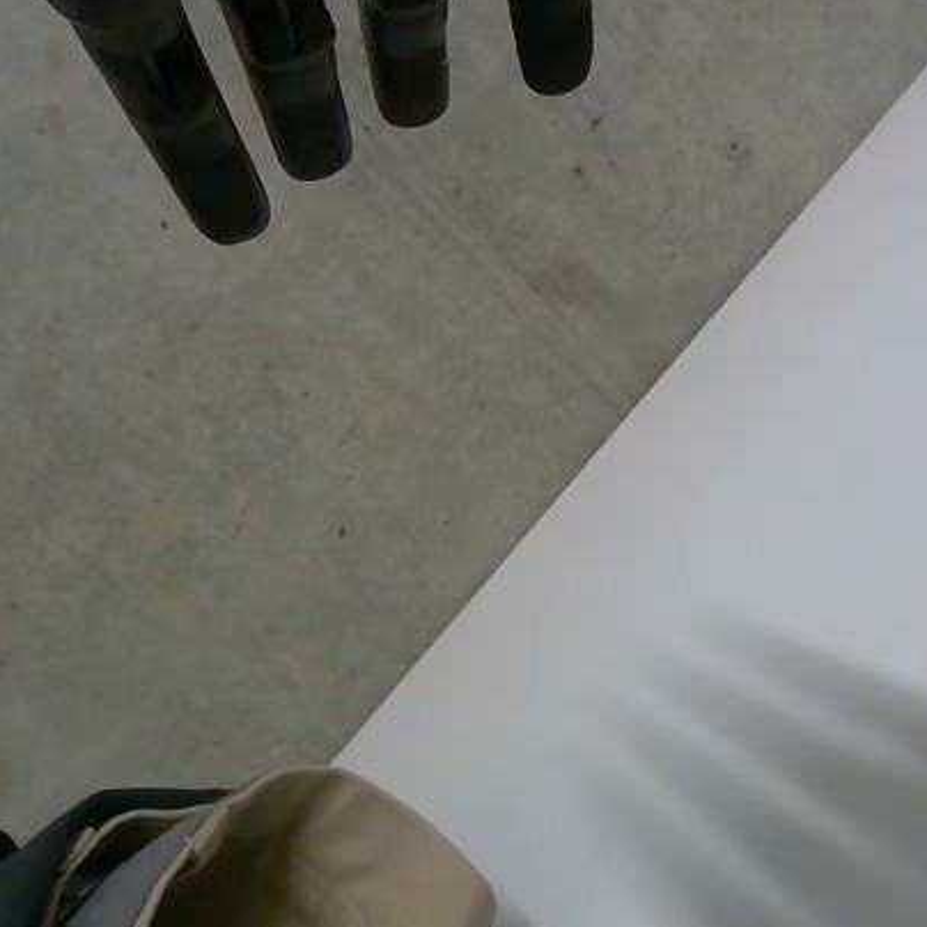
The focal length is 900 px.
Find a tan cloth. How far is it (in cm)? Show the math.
Position in the image: (308, 877)
Edges: (111, 873), (476, 873)
Size in pixels = 476 - 111 = 365 px
Physical size ≈ 10.0 cm
Distance from the camera = focal length · physical size / size in pixels = 900 · 10.0 / 365 = 24.7 cm
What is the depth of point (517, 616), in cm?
55.4
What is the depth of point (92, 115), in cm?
55.4
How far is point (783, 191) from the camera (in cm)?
73.1
